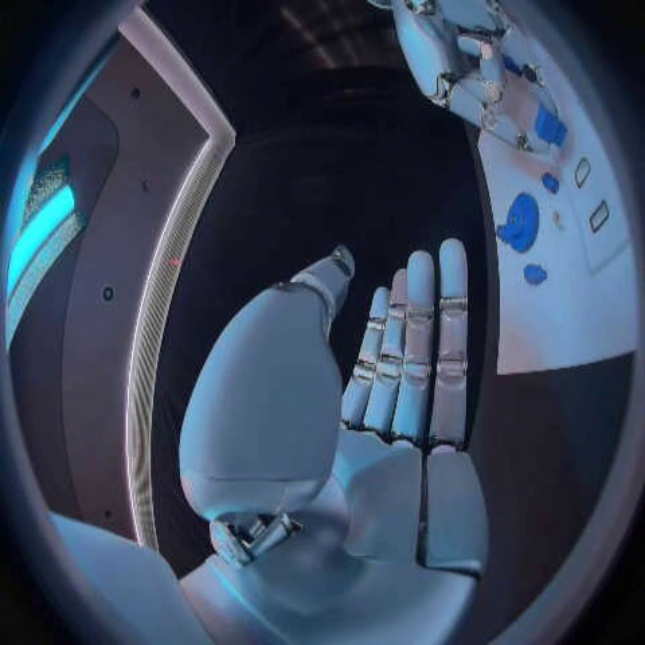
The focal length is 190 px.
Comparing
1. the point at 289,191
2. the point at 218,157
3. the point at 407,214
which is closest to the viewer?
the point at 407,214

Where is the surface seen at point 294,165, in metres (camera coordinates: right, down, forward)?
(-0.183, -0.747, 0.927)

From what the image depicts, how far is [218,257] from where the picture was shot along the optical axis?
0.95 metres

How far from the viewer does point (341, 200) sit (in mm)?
763

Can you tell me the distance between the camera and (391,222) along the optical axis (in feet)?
2.18

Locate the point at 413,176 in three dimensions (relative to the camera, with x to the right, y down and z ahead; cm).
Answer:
(39.1, -51.8, 65.6)

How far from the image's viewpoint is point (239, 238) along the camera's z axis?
3.035 ft

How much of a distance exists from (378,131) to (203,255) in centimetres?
124.8

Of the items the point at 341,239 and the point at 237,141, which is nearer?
the point at 341,239

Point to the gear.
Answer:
(522, 222)

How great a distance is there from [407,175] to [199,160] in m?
1.72

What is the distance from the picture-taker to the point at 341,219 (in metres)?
0.74

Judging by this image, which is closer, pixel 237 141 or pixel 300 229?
pixel 300 229

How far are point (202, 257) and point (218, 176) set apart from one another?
73.9 cm

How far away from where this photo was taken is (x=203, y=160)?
3.873 ft

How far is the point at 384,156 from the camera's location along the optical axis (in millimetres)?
748

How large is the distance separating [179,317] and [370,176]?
1.31 metres

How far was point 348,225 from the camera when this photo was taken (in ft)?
2.38
